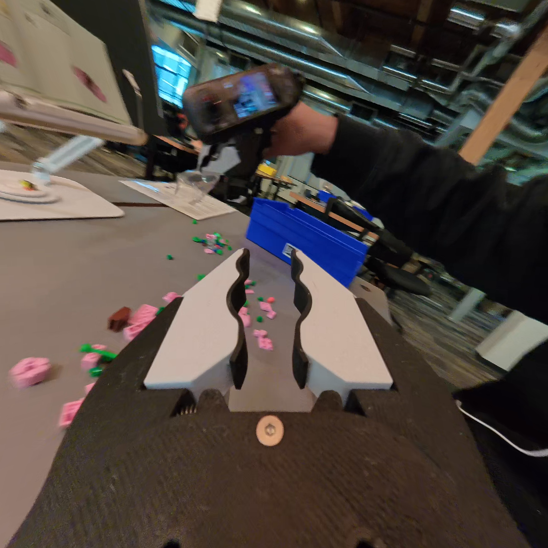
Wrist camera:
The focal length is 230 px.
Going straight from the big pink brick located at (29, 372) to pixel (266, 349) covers 19.8 centimeters.
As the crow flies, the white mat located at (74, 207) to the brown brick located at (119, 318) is 27.6 centimeters.
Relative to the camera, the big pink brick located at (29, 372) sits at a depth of 15.1 centimeters.
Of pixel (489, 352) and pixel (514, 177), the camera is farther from pixel (514, 177).
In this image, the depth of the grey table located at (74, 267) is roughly 26.2 centimeters.
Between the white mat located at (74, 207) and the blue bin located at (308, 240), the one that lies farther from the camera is the blue bin.
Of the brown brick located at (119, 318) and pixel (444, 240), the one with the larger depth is pixel (444, 240).
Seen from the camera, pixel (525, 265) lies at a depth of 26.4 centimeters.
